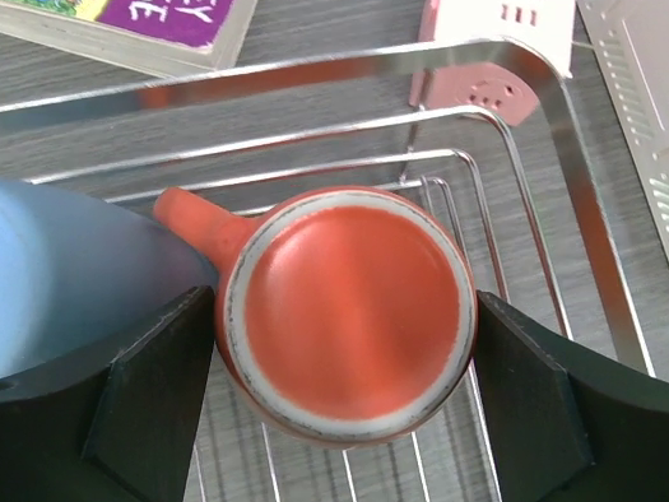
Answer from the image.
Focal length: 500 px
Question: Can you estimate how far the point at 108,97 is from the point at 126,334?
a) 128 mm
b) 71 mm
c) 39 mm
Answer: b

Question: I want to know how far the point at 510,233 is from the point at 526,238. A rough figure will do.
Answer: 9 mm

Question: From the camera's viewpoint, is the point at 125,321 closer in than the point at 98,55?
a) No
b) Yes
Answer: b

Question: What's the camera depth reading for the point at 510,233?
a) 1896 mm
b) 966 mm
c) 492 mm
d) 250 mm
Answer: d

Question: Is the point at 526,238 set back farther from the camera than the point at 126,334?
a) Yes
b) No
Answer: a

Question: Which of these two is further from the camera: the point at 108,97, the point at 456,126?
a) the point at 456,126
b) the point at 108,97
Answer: a

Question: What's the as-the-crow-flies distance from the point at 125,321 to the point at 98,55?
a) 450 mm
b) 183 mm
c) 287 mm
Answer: b

